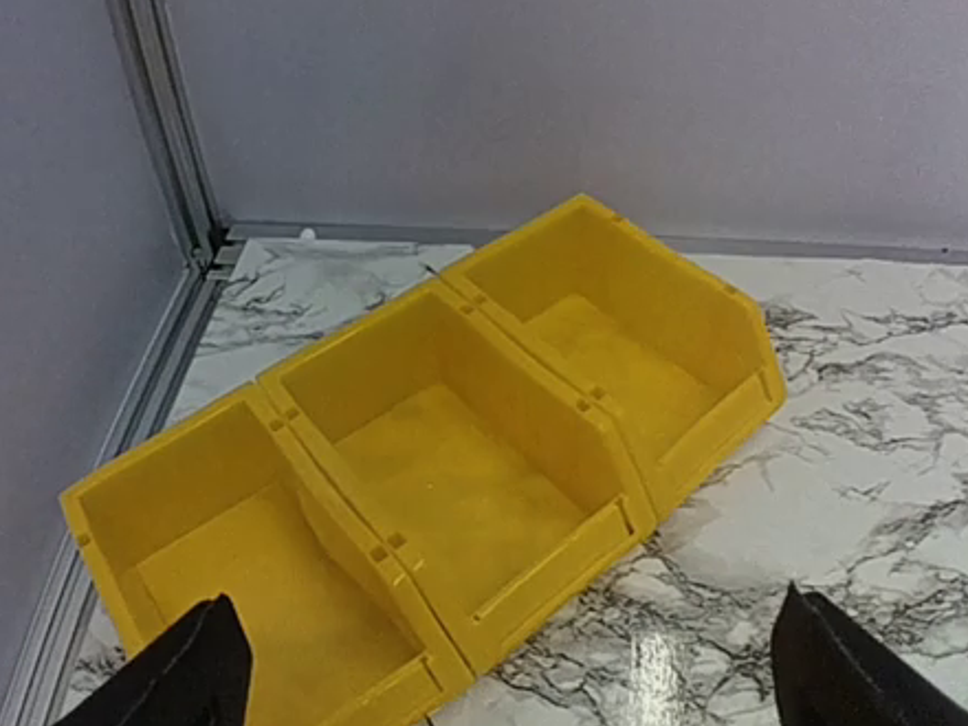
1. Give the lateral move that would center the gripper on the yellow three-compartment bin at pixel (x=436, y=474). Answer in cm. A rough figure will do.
4 centimetres to the left
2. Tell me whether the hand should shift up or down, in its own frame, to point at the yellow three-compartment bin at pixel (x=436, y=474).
down
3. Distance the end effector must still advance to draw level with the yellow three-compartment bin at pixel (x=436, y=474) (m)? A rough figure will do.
0.26 metres
